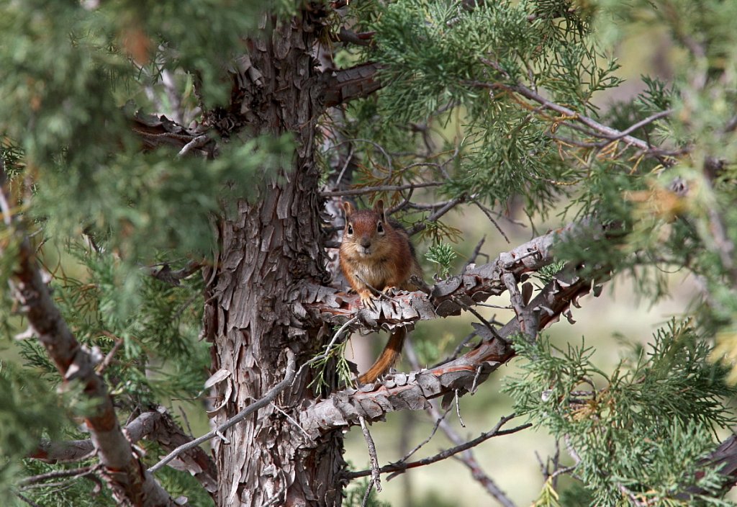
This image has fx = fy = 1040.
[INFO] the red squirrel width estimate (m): 0.099
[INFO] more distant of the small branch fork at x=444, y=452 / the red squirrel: red squirrel
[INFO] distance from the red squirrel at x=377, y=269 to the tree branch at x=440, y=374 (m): 0.311
